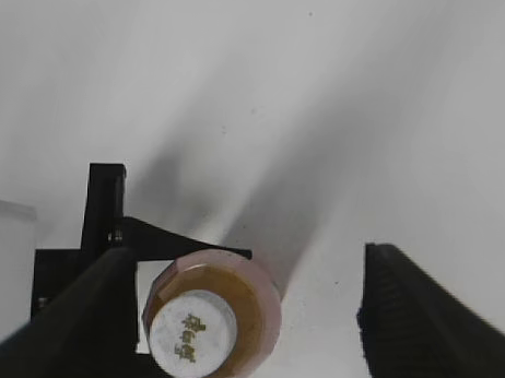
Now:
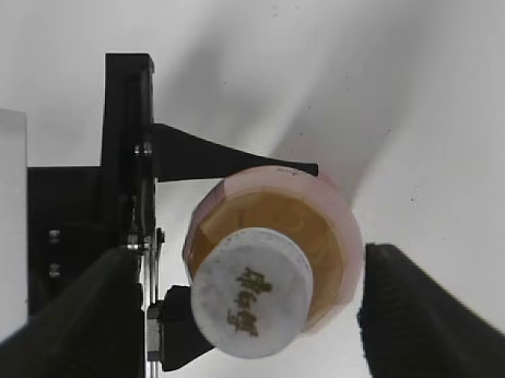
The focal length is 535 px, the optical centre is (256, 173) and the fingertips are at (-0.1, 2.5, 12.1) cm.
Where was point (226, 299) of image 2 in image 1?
[174, 336]
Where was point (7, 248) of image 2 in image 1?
[18, 302]
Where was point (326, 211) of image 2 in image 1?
[251, 282]
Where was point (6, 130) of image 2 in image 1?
[23, 219]
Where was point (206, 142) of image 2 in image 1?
[165, 232]
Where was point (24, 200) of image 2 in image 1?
[32, 269]
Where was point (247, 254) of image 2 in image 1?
[190, 305]
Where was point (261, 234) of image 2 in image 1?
[201, 292]
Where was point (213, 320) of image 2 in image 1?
[165, 351]
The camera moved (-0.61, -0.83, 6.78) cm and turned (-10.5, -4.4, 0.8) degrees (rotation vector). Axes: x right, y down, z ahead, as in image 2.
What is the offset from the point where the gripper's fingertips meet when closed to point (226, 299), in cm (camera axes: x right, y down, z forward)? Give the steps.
Same point in image 1: (174, 336)
Lens distortion: small
Without the rotation = (174, 336) rotated by (10.5, 4.4, -0.8) degrees = (220, 233)
Disparity in y = 233 - 299 = -66 px
Pixels from centre = 233 - 173 = 60 px
Depth = (focal length * move down - pixels from centre * move ahead) / disparity = (535 * (-0.83) - 60 * 6.78) / (-66) = (-444.05 - 406.8) / (-66) = -850.85 / (-66) = 12.9 cm
Right of the camera = (x - centre x) * depth / focal length = (226 - 256) * 12.9 / 535 = -0.7 cm
Down from the camera = (y - centre y) * depth / focal length = (299 - 173) * 12.9 / 535 = 3.0 cm
Offset = (right, down, depth) - fingertips = (-0.7, 3.0, 12.9) - (-0.1, 2.5, 12.1) = (-0.6, 0.5, 0.8) cm
Would the fingertips close on that exact spot? maybe
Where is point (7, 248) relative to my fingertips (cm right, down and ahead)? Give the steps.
Same point in image 1: (18, 302)
Lens distortion: small
Without the rotation = (18, 302) rotated by (10.5, 4.4, -0.8) degrees = (72, 202)
Disparity in x = 72 - 7 = 65 px
Pixels from centre = 72 - 256 = -184 px
Depth = (focal length * move right - pixels from centre * move ahead) / disparity = (535 * (-0.61) - (-184) * 6.78) / 65 = (-326.35 - (-1247.52)) / 65 = 921.17 / 65 = 14.2 cm
Right of the camera = (x - centre x) * depth / focal length = (7 - 256) * 14.2 / 535 = -6.6 cm
Down from the camera = (y - centre y) * depth / focal length = (248 - 173) * 14.2 / 535 = 2.0 cm
Offset = (right, down, depth) - fingertips = (-6.6, 2.0, 14.2) - (-0.1, 2.5, 12.1) = (-6.5, -0.5, 2.1) cm
Would the fingertips close on that exact spot? no
